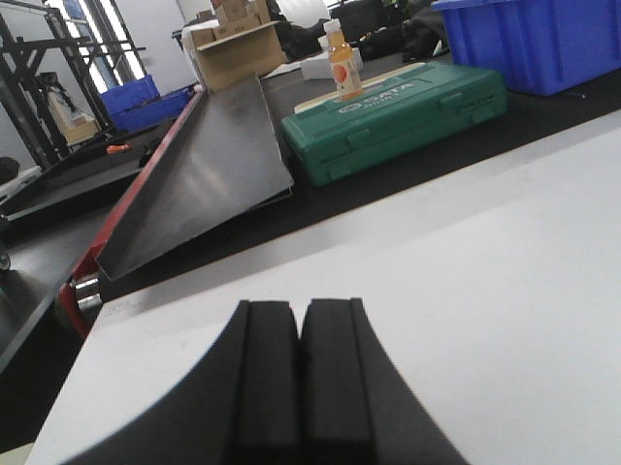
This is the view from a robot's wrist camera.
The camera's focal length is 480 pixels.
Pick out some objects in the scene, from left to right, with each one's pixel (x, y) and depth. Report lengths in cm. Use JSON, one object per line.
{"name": "cardboard box", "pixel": [200, 37], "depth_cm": 254.3}
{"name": "cardboard box", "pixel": [222, 64], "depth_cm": 254.3}
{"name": "cardboard box", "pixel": [249, 22], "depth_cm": 256.0}
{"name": "orange juice bottle", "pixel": [344, 71], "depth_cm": 116.6}
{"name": "green plastic toolbox", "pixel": [411, 109], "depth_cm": 74.2}
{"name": "blue plastic bin", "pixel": [544, 47], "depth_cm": 74.1}

